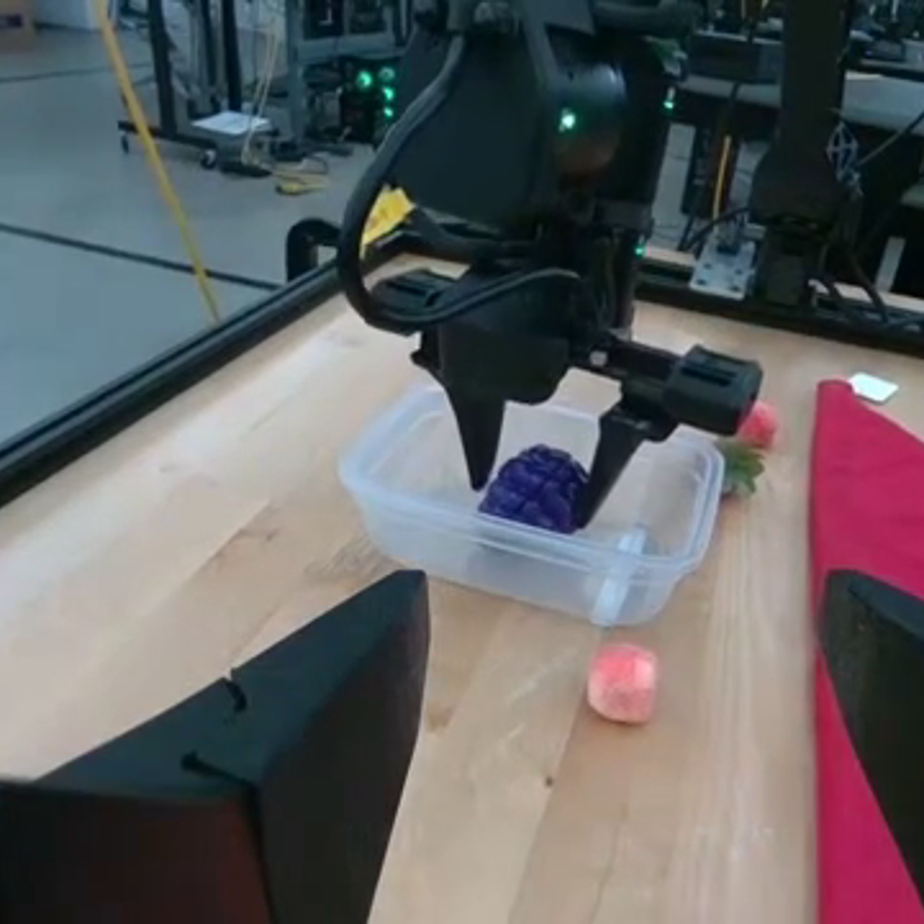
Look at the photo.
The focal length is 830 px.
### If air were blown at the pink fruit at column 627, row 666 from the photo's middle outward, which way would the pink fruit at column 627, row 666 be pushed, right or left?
right

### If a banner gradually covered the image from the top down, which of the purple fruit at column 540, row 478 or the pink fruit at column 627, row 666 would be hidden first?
the purple fruit

